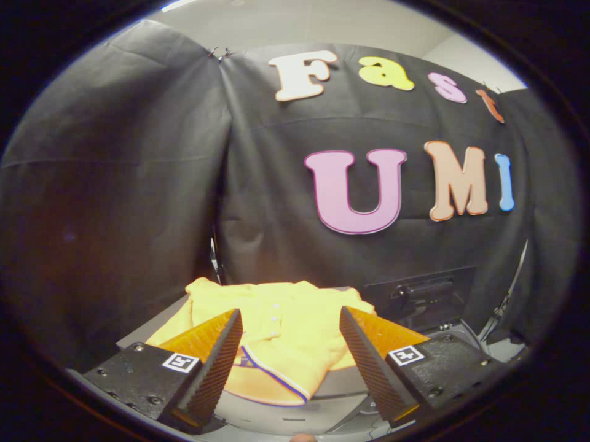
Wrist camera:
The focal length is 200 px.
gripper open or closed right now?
It's open, with a clear gap between the two fingers.

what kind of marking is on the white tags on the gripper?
black-and-white square fiducial markers

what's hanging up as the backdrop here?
black fabric curtains

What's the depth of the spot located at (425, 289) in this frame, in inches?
~15.0 in

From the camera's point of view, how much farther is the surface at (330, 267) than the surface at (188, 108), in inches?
~8.3 in

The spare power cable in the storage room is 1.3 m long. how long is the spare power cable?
The spare power cable is 1.3 m long.

